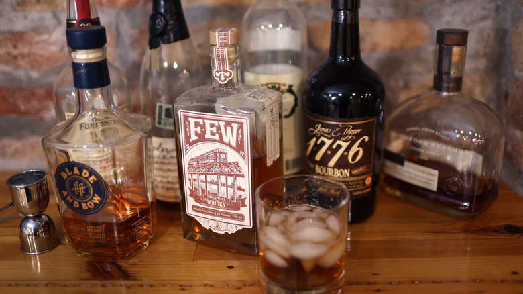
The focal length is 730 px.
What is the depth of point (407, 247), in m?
0.75
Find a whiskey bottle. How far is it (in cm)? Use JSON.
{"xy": [100, 160], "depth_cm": 72.0}
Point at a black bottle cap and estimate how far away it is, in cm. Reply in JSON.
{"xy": [86, 37], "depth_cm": 67.3}
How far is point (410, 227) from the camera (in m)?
0.79
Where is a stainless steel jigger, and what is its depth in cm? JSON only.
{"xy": [33, 211], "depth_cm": 74.6}
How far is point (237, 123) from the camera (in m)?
0.70
